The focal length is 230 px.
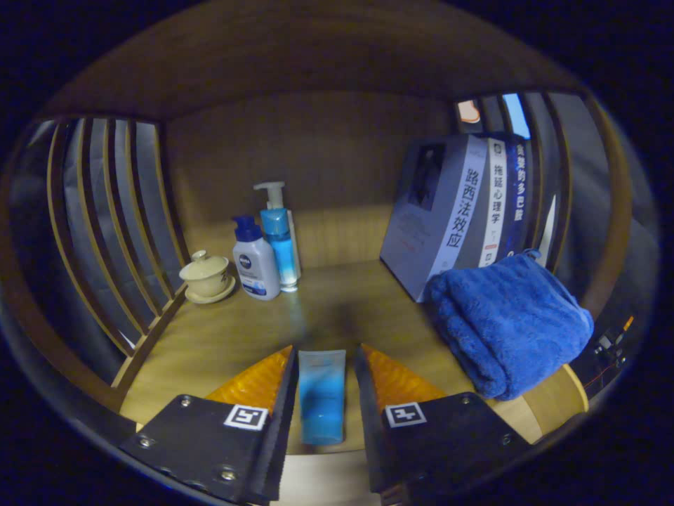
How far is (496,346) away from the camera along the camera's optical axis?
0.138m

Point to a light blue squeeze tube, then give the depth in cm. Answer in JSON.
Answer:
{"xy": [322, 394], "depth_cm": 14.9}

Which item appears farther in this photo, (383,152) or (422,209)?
(383,152)

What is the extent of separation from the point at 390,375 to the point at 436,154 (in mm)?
309

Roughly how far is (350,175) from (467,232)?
0.213 metres

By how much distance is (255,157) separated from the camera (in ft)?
1.079

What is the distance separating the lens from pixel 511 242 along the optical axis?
253 millimetres

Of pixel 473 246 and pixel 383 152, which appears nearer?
pixel 473 246

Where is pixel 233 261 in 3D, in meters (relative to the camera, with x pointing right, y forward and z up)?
(-0.190, 0.393, -0.017)

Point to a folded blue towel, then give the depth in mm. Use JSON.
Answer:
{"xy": [510, 323], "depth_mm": 148}

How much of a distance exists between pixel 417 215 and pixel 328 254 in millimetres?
180

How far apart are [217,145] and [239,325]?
327 mm

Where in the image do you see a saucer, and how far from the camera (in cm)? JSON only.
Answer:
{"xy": [210, 299], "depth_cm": 30.0}

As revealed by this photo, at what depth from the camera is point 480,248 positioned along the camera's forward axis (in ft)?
0.879

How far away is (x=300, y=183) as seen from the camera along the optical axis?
0.360 metres

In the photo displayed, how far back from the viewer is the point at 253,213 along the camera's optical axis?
368 millimetres

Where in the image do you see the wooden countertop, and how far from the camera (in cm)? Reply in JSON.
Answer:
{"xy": [267, 327], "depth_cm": 26.2}

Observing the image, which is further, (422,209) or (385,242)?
(385,242)

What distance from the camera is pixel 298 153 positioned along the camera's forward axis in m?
0.338

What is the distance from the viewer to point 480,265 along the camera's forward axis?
0.276 meters

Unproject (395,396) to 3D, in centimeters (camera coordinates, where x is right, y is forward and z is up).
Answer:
(2.5, 7.5, -6.7)
